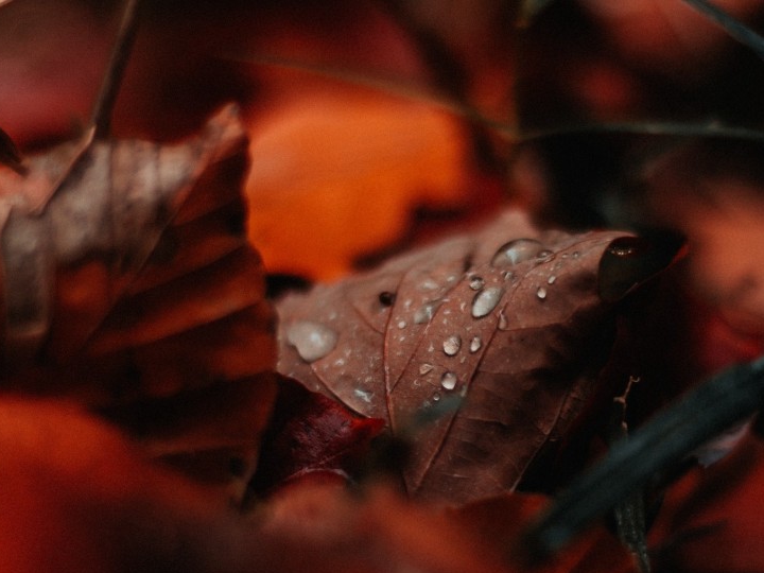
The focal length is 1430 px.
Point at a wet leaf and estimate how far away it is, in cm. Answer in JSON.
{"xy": [462, 348], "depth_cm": 17.6}
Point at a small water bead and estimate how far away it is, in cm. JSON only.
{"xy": [517, 252], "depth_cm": 19.2}
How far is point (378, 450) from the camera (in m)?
0.171
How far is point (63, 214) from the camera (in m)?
0.161
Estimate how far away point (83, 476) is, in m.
0.134
